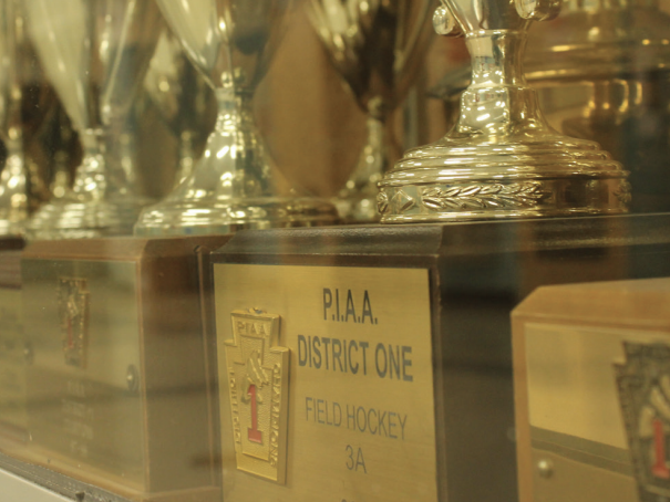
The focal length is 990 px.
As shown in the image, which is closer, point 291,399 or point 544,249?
point 544,249

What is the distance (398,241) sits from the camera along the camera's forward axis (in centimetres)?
37

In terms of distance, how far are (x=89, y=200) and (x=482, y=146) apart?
0.39m

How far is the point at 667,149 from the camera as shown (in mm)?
519

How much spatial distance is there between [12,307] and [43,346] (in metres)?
0.09

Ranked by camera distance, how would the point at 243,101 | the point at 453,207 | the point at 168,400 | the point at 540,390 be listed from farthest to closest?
the point at 243,101
the point at 168,400
the point at 453,207
the point at 540,390

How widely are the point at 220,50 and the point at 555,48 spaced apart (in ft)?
0.67

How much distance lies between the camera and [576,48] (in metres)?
0.56

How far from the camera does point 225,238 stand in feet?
1.70

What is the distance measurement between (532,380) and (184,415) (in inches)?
10.3

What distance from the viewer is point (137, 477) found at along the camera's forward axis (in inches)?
21.2

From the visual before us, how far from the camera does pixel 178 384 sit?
530 mm

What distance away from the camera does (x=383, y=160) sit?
69 cm

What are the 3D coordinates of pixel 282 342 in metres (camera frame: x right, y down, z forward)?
(-0.02, 0.04, 0.43)

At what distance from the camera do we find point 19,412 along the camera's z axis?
27.3 inches

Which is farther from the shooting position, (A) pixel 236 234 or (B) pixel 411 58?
(B) pixel 411 58

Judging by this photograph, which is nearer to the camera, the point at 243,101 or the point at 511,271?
the point at 511,271

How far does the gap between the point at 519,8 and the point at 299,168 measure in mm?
284

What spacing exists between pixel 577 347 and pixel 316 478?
6.4 inches

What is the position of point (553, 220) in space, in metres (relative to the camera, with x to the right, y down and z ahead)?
(0.08, -0.01, 0.37)

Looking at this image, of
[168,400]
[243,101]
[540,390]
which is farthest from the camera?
[243,101]

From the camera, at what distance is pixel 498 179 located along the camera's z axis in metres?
0.41

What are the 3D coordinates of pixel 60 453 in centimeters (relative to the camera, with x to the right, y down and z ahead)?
(-17, 13, 61)
